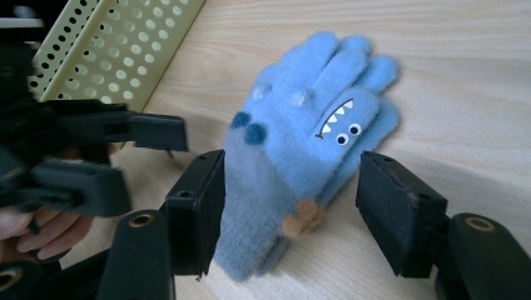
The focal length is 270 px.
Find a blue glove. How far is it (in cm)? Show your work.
Location: (307, 115)
Endpoints: (239, 111), (338, 189)
Size in pixels = sqrt((338 - 239)^2 + (189 - 111)^2) = 126 px
Physical size: about 7.0 cm
Distance = focal length * physical size / size in pixels = 270 * 7.0 / 126 = 15.0 cm
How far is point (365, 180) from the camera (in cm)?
9.3
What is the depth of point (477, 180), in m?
0.10
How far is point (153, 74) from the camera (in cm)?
29.4
